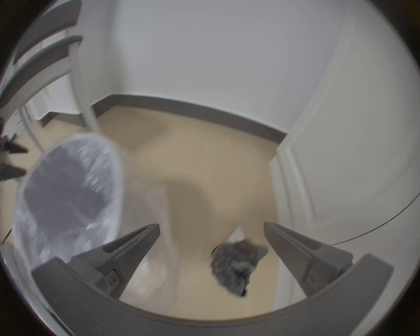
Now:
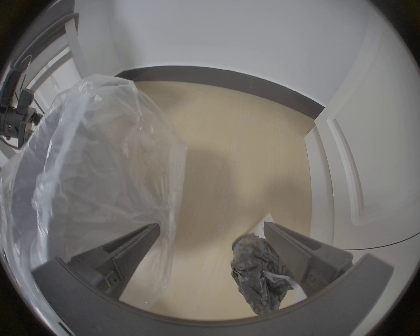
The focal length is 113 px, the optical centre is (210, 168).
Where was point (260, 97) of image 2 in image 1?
[232, 129]
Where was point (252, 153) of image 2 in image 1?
[224, 180]
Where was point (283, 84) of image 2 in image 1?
[252, 117]
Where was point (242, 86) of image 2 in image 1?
[217, 119]
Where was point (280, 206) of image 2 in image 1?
[249, 221]
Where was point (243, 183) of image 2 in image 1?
[217, 204]
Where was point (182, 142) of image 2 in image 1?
[165, 170]
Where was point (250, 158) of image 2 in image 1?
[222, 184]
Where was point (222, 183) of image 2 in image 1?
[199, 205]
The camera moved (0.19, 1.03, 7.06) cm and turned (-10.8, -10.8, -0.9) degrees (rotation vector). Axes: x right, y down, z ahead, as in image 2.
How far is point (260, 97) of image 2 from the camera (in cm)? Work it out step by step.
Same point in image 1: (232, 129)
Lens distortion: too large to triangulate
Depth by eye: about 47.9 cm
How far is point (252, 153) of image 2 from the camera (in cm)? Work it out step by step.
Same point in image 1: (224, 180)
Lens distortion: small
Without the rotation = (224, 180) rotated by (10.8, 10.8, 0.9) degrees = (246, 159)
Disparity in x = 246 - 252 = -6 px, too small to triangulate
Depth by eye: about 32.3 cm
